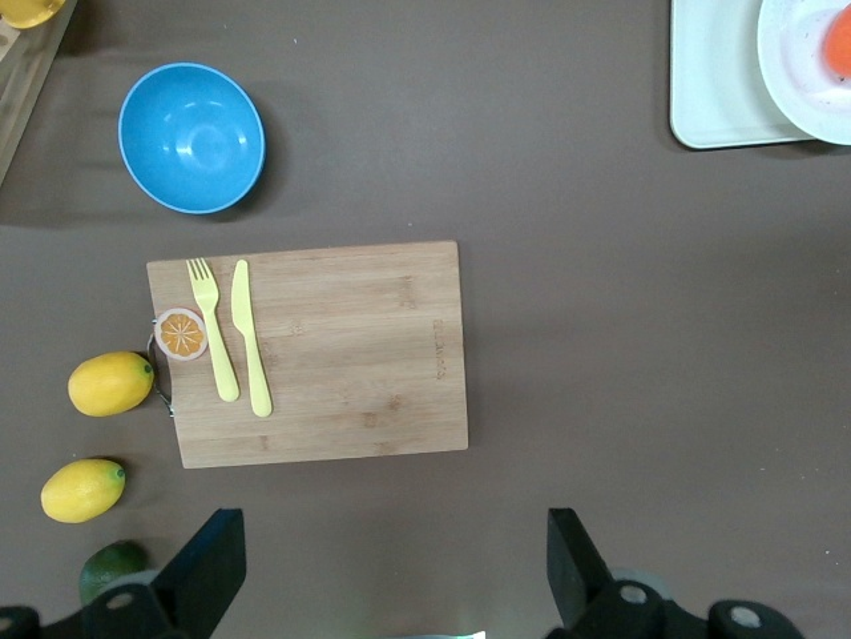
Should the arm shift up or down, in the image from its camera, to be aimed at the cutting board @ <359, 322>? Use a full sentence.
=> To point right at the cutting board @ <359, 322>, the image-frame shift for the gripper is up.
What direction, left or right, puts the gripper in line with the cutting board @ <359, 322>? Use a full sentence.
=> In this image, the cutting board @ <359, 322> sits on the gripper's left.
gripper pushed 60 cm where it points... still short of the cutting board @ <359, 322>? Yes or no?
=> no
